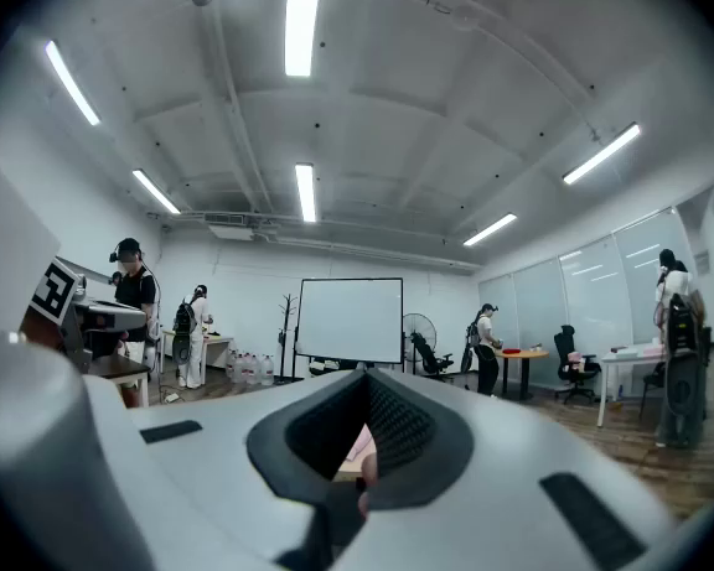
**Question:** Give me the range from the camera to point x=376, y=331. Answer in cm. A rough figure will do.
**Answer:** Approximately 192 cm.

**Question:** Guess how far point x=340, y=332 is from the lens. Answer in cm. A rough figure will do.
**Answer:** That's 200 cm.

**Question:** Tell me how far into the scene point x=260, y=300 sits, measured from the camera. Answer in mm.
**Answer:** It's about 3717 mm away.

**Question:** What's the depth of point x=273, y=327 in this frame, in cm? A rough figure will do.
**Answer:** Approximately 362 cm.

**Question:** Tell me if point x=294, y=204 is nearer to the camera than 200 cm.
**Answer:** no

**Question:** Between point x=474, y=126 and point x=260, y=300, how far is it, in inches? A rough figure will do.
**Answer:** It's about 188 in.

